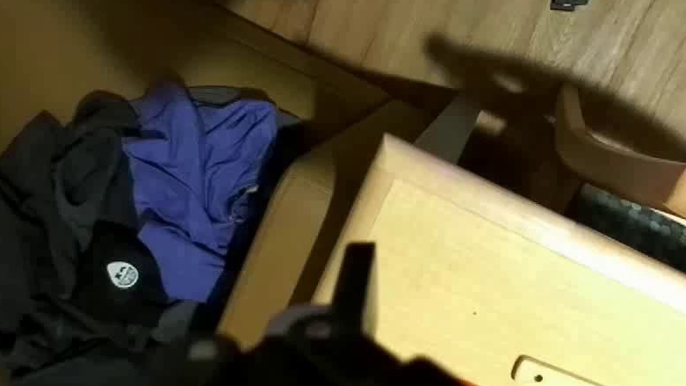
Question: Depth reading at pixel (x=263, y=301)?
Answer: around 686mm

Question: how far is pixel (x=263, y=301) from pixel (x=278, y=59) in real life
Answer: around 470mm

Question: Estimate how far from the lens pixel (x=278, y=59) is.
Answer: around 1029mm

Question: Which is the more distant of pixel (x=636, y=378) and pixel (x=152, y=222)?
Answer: pixel (x=152, y=222)

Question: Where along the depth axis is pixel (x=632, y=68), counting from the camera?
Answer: around 1219mm

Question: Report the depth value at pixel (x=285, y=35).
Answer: around 1370mm

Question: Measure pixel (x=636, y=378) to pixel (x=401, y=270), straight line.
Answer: around 226mm

